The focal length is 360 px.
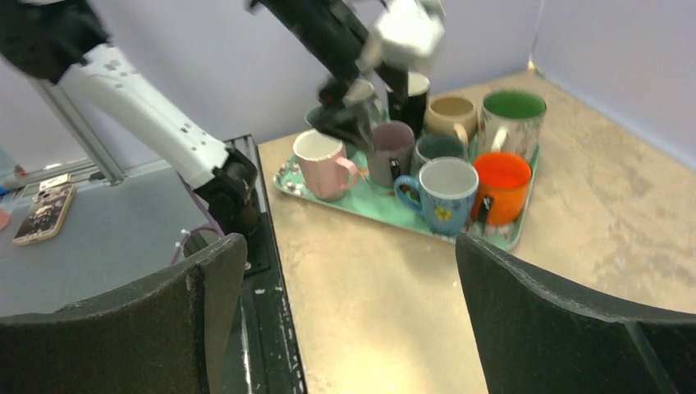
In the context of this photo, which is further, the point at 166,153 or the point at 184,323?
the point at 166,153

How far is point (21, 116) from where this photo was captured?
735mm

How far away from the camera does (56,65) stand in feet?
1.232

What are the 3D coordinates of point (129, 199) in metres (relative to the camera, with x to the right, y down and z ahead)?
(-0.457, -0.008, 0.716)

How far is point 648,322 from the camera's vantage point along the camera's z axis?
0.052 m

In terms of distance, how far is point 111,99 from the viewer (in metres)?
0.410

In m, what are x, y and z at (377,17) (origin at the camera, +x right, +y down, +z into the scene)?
(0.048, -0.381, 0.728)

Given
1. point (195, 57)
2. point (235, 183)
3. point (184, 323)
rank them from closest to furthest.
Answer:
1. point (184, 323)
2. point (235, 183)
3. point (195, 57)

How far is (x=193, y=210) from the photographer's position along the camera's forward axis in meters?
0.667

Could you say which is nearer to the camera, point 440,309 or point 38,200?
point 440,309

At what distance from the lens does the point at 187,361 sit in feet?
0.317

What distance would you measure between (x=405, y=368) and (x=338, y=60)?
0.360 m

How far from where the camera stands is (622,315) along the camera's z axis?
0.061m

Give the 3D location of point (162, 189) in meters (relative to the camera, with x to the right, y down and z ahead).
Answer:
(-0.394, -0.028, 0.724)

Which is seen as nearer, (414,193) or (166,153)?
(166,153)

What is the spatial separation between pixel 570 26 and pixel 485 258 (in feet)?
2.923

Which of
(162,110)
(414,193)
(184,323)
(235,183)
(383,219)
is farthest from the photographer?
(383,219)

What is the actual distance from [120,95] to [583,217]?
0.669m

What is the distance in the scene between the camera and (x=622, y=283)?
18.67 inches

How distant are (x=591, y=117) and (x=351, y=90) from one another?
62.3 cm

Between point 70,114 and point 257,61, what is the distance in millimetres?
360

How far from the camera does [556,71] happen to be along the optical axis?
0.851m

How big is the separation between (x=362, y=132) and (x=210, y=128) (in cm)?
52.5
